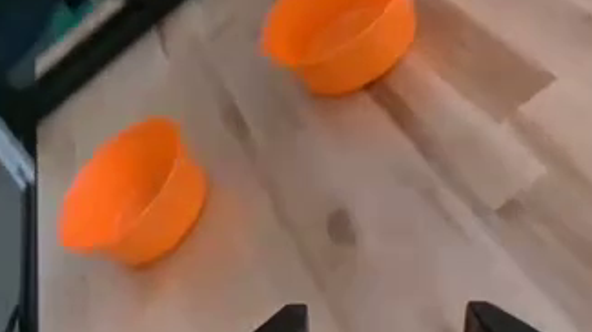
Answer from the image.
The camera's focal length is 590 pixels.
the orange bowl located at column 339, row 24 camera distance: 47.8cm
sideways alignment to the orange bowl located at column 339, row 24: left 0.8cm
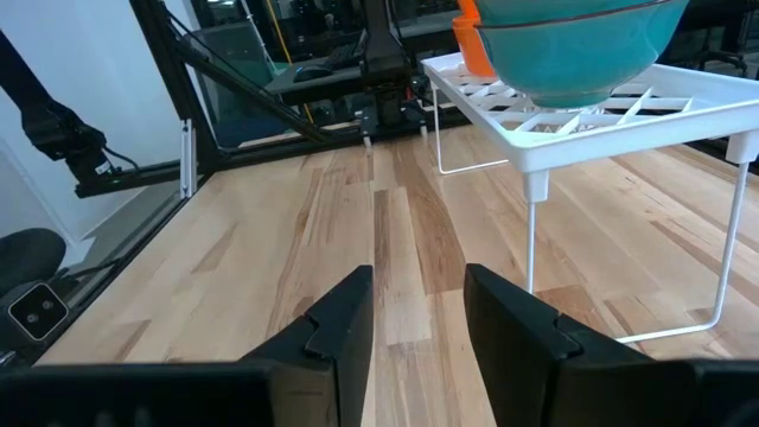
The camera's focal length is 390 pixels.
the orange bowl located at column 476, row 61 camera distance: 37.7cm
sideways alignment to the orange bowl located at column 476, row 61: right 7.8cm
